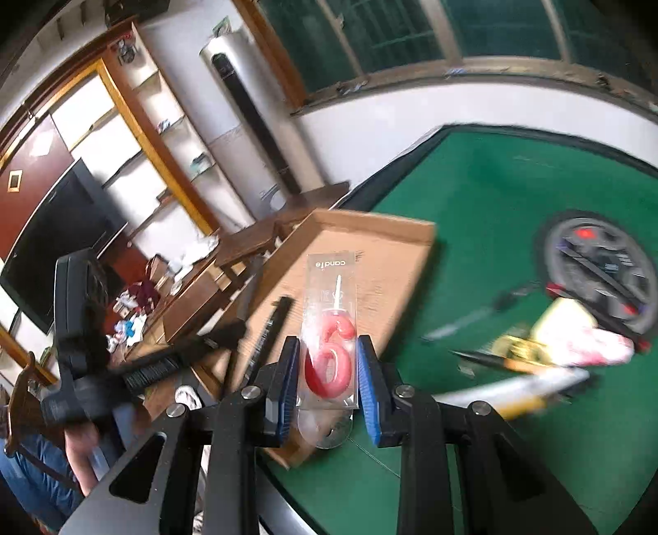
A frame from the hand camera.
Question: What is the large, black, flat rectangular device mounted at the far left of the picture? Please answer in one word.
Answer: Television

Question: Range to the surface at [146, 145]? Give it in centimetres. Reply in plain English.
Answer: From where the picture was taken, the surface at [146, 145] is about 132.5 centimetres away.

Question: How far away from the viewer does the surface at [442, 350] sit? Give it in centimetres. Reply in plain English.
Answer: The camera is separated from the surface at [442, 350] by 21.8 centimetres.

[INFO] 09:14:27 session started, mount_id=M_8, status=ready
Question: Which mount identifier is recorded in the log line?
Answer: M_8

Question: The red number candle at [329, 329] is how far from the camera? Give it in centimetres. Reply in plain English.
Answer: The red number candle at [329, 329] has a depth from the camera of 12.4 centimetres.

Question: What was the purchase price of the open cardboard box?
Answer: The photo cannot show that.

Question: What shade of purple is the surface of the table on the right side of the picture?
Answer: It is green, not purple.

